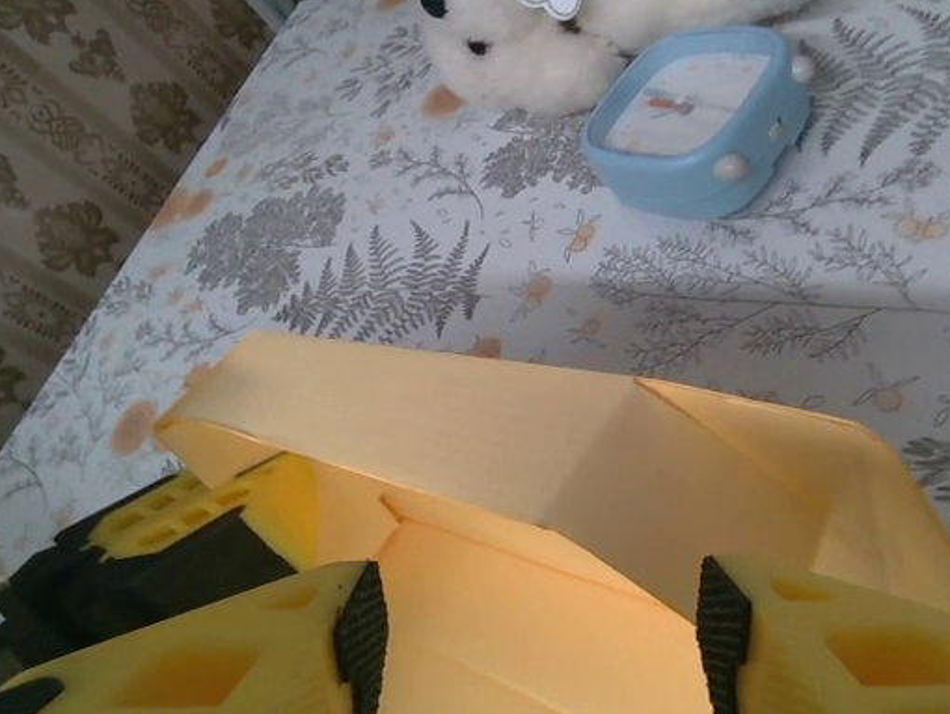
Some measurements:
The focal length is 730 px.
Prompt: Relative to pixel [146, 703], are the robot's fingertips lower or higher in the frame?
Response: The robot's fingertips are higher in the frame.

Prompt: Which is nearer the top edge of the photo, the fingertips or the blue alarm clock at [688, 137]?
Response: The blue alarm clock at [688, 137] is nearer the top of the photo than the fingertips.

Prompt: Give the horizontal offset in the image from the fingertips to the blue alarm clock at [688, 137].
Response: 7.1cm to the right, roughly.

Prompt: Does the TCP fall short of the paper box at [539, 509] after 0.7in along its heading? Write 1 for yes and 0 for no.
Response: 1

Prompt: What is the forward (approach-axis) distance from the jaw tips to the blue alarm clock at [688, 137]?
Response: Something like 26.3cm.

